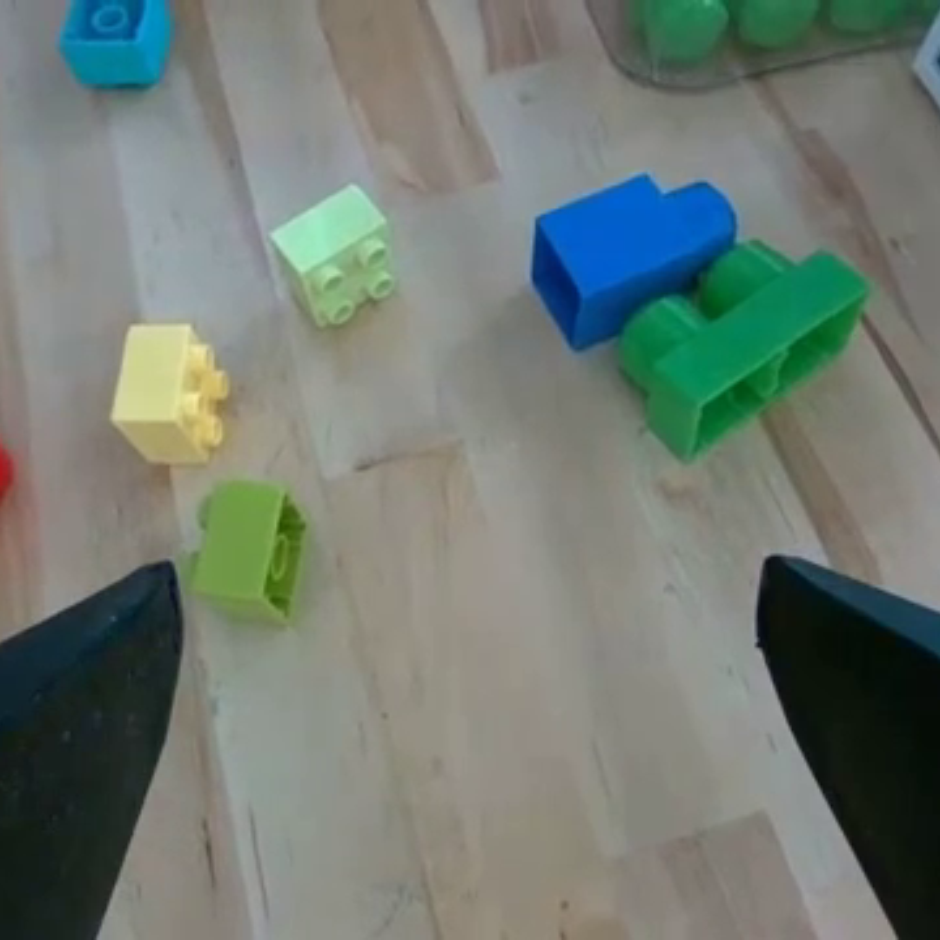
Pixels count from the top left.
Question: Pushing the blue brick near (627,244) away from the yellow brick near (173,382): left or right, camera view?
Answer: Right.

Question: From the camera's view, which side of the green brick near (249,560) faces away from the blue brick near (627,244), right or left, so a sideways reach there won't hit the blue brick near (627,244)?
Answer: Left.

Question: To keep the green brick near (249,560) in the shot while discarding one half, left or right, which half goes?
Answer: Right.

